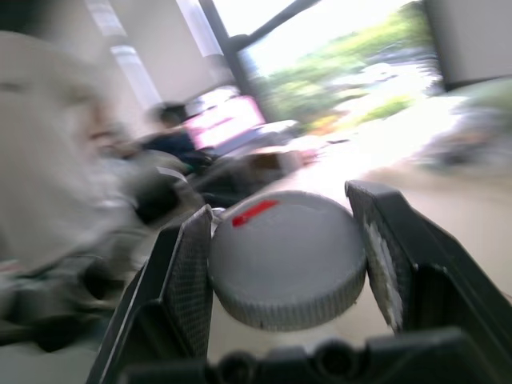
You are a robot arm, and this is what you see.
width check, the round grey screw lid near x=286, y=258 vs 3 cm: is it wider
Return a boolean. True
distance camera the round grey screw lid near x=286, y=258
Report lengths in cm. 8.4 cm
